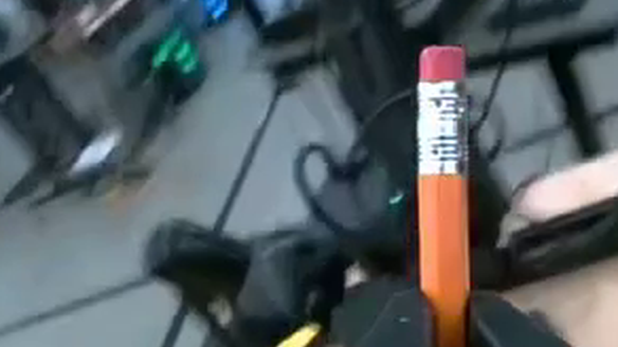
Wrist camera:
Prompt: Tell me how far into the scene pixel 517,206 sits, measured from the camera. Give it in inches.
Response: Roughly 30.9in from the viewpoint.

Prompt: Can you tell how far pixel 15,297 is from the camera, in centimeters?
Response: About 375.9cm.

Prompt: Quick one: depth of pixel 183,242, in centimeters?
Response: 54.5cm, roughly.

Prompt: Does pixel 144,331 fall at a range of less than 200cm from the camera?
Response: No.

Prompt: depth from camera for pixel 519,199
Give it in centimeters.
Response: Roughly 79.5cm.

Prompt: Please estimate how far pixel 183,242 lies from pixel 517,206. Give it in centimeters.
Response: roughly 41.8cm

